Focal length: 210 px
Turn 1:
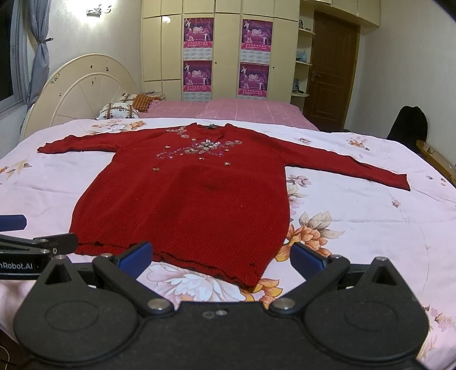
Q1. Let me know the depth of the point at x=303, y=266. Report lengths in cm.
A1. approx. 11.1 cm

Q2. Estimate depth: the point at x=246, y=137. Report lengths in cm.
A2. approx. 61.6 cm

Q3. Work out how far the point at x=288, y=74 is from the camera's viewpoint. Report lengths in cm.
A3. approx. 238.9 cm

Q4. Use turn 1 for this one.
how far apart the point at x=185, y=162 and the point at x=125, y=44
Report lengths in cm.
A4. approx. 234.5 cm

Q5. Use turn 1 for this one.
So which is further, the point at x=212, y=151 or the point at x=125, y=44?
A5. the point at x=125, y=44

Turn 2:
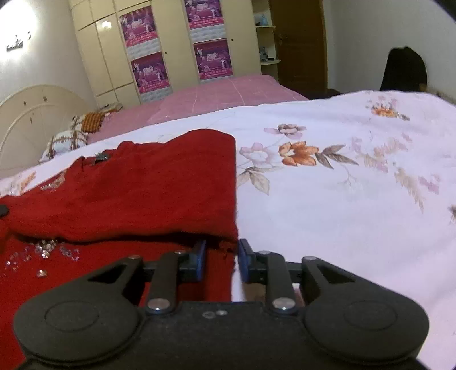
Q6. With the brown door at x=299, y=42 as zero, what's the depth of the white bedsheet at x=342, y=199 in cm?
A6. approx. -208.3 cm

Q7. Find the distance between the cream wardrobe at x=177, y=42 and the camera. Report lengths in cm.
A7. approx. 184.9 cm

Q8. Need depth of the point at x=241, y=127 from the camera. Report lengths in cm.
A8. approx. 32.7 cm

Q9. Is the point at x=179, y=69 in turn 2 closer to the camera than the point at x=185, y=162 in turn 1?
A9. no

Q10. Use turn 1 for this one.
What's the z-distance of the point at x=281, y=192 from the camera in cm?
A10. approx. 39.3 cm

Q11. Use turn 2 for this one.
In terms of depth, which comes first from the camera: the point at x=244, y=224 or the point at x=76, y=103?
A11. the point at x=244, y=224

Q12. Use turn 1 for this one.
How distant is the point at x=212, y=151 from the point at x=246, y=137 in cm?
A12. approx. 13.9 cm

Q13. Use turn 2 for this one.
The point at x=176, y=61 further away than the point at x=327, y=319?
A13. yes

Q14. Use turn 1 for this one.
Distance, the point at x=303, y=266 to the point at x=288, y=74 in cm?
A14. approx. 291.7 cm

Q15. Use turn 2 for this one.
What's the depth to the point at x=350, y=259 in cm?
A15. approx. 13.4 cm

